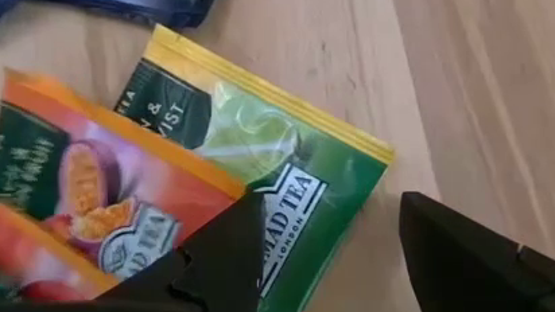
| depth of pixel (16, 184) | 12.5 cm |
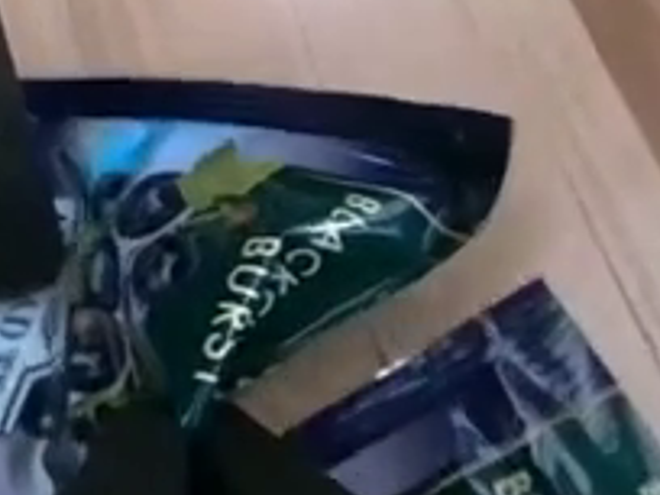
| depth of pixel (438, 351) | 10.4 cm |
